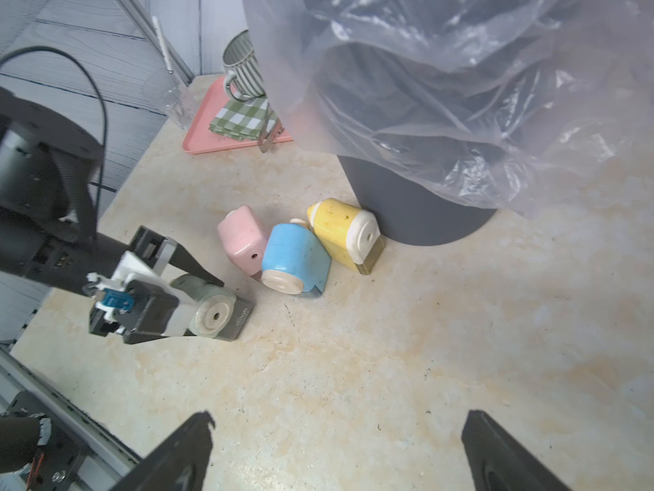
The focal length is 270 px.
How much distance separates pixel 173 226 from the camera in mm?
518

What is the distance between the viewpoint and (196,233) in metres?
0.49

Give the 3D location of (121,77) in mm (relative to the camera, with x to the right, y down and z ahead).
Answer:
(-470, -359, 680)

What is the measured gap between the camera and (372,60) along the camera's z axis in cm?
11.9

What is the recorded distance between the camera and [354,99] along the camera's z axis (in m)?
0.14

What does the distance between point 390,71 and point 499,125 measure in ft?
0.19

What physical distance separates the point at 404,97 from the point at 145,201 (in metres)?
0.61

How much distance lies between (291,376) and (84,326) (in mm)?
406

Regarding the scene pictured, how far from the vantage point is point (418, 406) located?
26.2 cm

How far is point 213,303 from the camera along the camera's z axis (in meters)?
0.31

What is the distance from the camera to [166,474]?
0.07m

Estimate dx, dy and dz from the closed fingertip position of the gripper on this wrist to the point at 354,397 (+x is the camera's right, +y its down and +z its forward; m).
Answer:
(0.025, 0.097, 0.195)

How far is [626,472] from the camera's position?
0.19 m

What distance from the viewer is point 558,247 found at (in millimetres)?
280

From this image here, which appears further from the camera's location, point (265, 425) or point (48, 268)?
point (265, 425)

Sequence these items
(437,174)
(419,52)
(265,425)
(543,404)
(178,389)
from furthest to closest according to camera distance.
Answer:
(178,389) → (265,425) → (543,404) → (437,174) → (419,52)

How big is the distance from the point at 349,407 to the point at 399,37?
0.29 m

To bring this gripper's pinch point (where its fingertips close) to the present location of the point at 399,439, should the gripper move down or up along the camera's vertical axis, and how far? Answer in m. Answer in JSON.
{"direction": "down", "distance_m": 0.122}

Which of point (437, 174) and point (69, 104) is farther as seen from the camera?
point (69, 104)

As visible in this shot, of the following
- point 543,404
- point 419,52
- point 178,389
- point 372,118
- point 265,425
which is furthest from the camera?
point 178,389

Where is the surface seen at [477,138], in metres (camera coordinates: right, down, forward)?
(0.074, -0.048, 0.133)

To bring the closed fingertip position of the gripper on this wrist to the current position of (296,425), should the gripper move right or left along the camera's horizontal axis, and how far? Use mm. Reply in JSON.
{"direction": "left", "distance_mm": 39}

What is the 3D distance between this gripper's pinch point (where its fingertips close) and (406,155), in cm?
12.8

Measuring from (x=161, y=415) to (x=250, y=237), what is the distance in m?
0.25

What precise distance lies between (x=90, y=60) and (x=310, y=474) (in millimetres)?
839

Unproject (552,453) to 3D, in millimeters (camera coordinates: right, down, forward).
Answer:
(192, 165, 213)

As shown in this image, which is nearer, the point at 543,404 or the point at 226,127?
the point at 543,404
